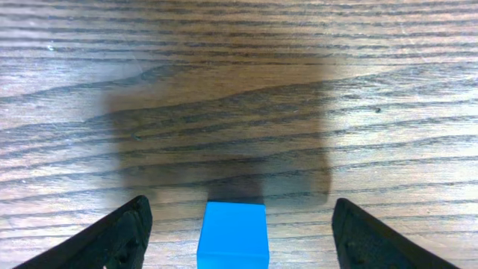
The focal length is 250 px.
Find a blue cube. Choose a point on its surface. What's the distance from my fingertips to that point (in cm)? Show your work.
Where the fingertips would meet: pixel (238, 212), depth ≈ 9.9 cm
Blue cube: pixel (233, 238), depth ≈ 9.1 cm
Forward = object depth − fingertip depth = 9.1 − 9.9 = -0.8 cm
Right of the fingertips ≈ -0.2 cm
Down from the fingertips ≈ 0.8 cm
Straight-line distance = √(forward² + right² + down²) = √((-0.8)² + (-0.2)² + 0.8²) = 1.1 cm
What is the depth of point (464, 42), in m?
0.078
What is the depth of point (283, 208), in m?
0.109
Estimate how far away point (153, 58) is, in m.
0.081
